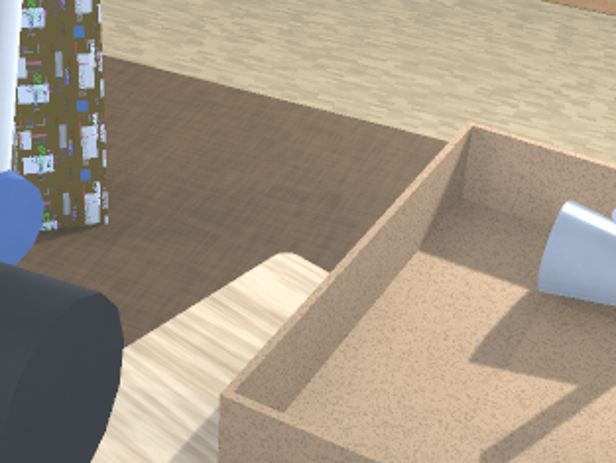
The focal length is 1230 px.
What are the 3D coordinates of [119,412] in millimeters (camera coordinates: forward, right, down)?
(828, -128, 122)

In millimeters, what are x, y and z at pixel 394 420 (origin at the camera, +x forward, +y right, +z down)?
(835, 58, 128)

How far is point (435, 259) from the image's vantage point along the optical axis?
3.258 ft

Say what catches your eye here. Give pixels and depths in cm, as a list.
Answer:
- cup [599,261]: 91.0 cm

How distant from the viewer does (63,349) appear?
45.5 cm

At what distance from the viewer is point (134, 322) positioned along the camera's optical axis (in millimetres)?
909

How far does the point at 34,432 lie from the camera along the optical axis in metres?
0.450

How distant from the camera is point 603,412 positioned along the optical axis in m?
0.855

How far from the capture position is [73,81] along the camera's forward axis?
92.9 cm

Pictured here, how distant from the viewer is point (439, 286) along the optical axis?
963mm

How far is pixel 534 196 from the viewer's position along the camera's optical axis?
103.5 centimetres
